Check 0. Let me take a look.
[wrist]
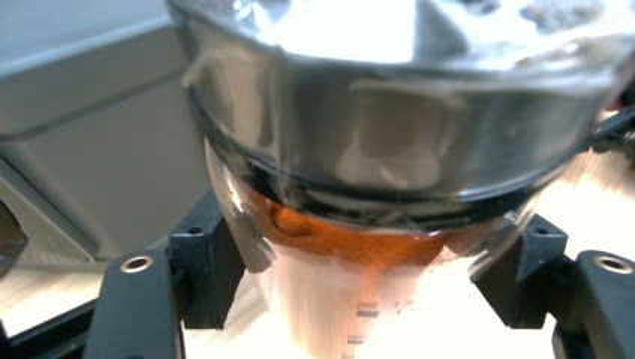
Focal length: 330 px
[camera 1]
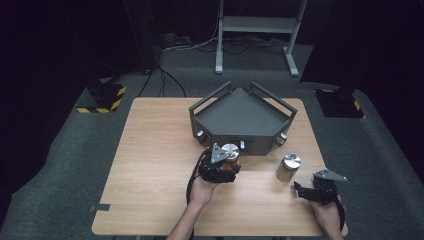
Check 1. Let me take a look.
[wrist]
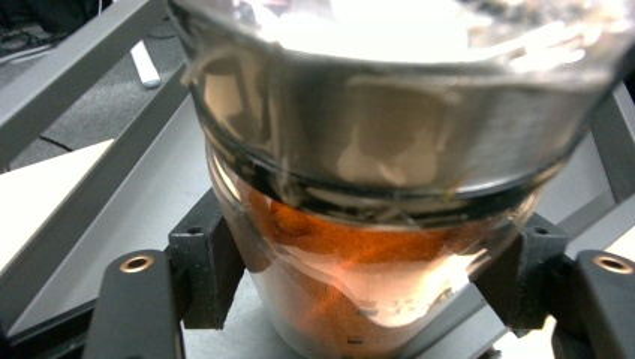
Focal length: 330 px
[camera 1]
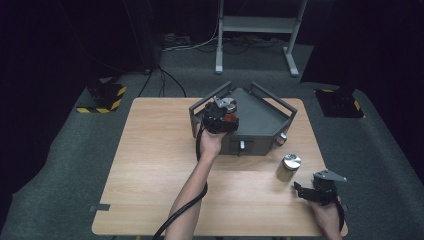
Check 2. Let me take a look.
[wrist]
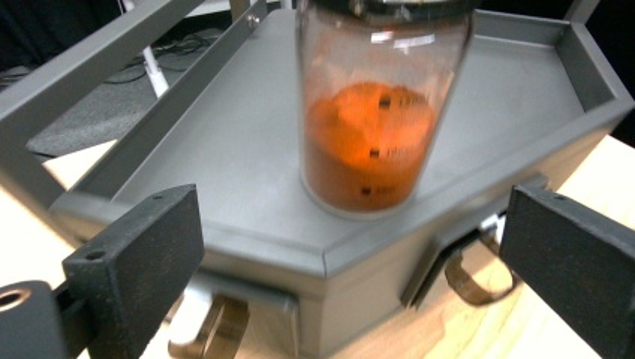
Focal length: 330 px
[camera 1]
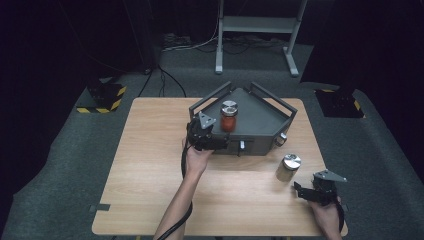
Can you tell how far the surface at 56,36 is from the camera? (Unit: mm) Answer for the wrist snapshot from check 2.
1814 mm

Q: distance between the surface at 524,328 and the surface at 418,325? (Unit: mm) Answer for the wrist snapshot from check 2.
79 mm

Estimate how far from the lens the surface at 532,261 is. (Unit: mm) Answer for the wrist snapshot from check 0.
72 mm

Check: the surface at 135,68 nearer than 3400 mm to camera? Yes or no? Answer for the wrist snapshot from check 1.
Yes

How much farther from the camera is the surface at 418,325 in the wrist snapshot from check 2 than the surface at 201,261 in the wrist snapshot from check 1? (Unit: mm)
169 mm

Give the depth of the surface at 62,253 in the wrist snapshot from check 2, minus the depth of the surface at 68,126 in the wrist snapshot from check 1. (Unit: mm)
-1060 mm

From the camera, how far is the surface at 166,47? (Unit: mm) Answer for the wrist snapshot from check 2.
1984 mm

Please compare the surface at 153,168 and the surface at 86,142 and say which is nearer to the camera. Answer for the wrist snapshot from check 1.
The surface at 153,168

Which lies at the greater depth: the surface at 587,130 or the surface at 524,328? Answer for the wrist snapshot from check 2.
The surface at 524,328

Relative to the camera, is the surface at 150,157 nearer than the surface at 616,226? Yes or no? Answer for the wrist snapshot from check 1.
No

